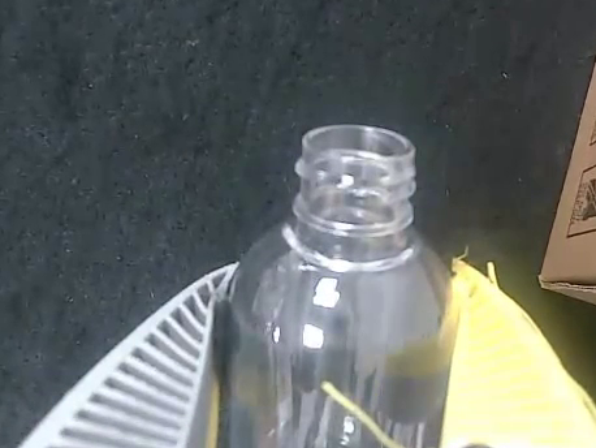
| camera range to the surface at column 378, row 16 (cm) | 20.2 |
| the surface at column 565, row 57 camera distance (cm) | 20.0 |
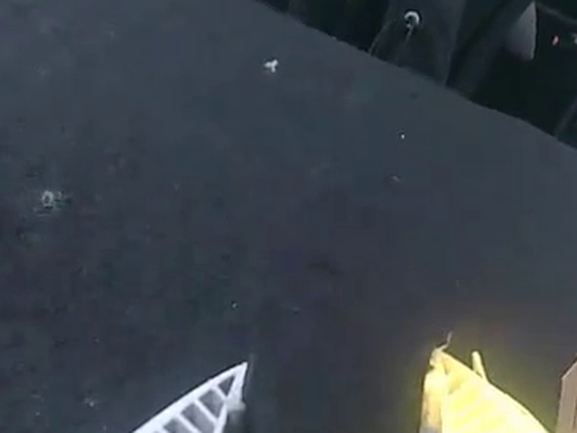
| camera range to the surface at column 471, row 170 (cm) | 34.5 |
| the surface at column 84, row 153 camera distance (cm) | 27.8 |
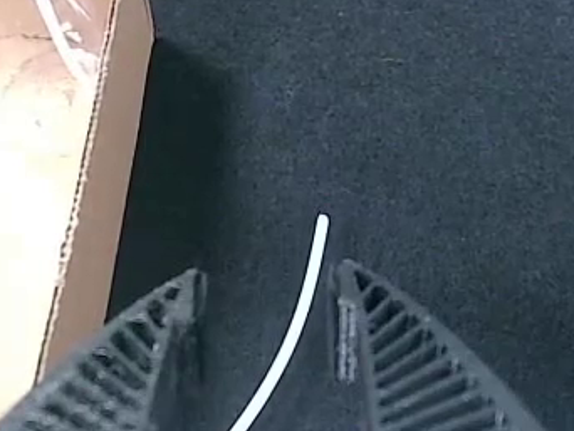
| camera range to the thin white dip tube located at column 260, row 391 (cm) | 19.9 |
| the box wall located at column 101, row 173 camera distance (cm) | 19.0 |
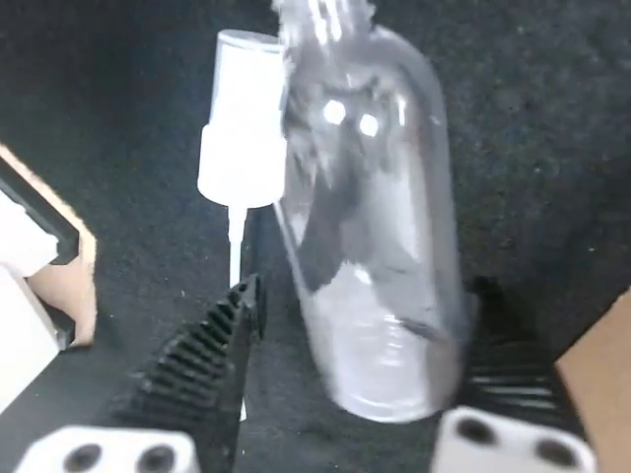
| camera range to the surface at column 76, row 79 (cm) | 13.7 |
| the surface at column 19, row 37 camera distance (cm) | 13.5 |
